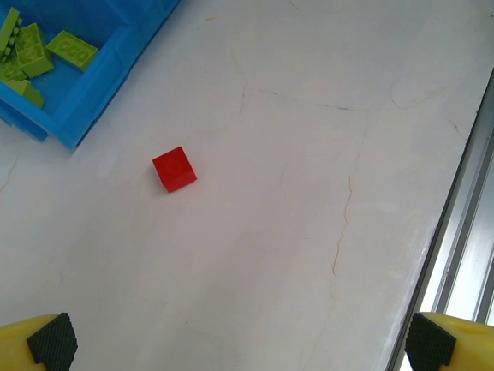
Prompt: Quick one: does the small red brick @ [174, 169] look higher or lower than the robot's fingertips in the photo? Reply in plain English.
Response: The small red brick @ [174, 169] is higher in the photo.

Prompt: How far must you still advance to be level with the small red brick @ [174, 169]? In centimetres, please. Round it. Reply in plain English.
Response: In the gripper's forward direction, the gap from the tips to the small red brick @ [174, 169] measures 23 cm.

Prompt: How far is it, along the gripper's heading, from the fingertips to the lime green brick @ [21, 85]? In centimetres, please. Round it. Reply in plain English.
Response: The forward offset of the lime green brick @ [21, 85] from the gripper's fingertips along the tool axis is 32 cm.

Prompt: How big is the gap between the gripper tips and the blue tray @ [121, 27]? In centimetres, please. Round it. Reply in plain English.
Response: The Euclidean distance from the gripper fingertips to the blue tray is 36 cm.

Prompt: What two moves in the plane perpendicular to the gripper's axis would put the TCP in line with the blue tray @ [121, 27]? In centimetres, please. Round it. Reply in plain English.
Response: The in-plane displacement from the gripper axis to the blue tray @ [121, 27] amounts to 12 cm left and 9 cm up.

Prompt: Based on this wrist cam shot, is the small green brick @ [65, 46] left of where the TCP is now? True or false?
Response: True

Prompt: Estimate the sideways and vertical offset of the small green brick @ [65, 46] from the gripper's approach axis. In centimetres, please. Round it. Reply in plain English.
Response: The in-plane displacement from the gripper axis to the small green brick @ [65, 46] amounts to 21 cm left and 7 cm up.

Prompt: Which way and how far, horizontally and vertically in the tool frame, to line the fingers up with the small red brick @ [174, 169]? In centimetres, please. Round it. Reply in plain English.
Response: To center the small red brick @ [174, 169] on the tool axis, the gripper moves 6 cm left and 4 cm down.

